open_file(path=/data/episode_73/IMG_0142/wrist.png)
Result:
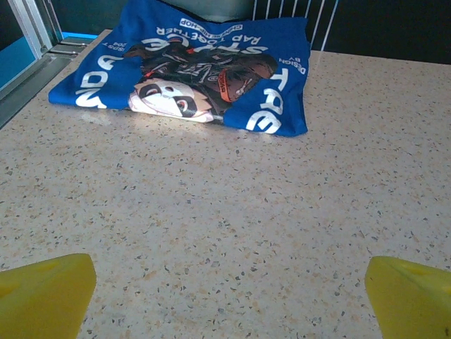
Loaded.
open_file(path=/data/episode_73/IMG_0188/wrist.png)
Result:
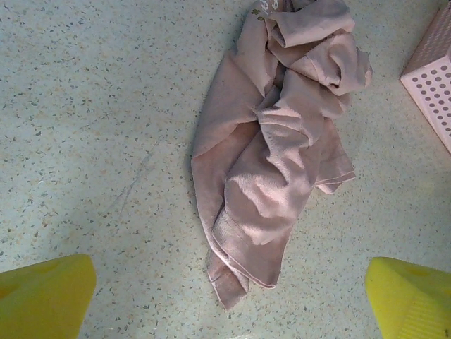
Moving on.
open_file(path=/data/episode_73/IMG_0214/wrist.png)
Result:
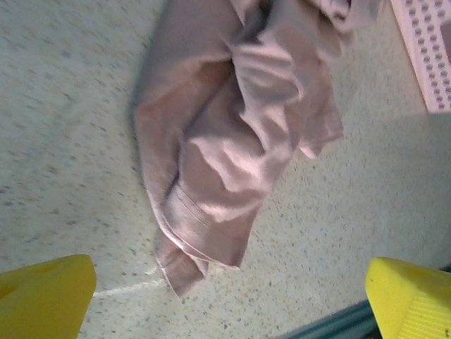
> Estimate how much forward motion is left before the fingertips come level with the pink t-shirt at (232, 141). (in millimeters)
118
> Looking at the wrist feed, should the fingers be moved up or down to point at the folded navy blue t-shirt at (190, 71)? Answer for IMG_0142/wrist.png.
up
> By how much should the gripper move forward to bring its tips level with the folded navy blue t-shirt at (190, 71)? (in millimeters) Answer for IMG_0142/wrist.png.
242
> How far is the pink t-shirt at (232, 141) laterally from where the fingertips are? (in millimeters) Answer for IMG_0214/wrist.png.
right: 2
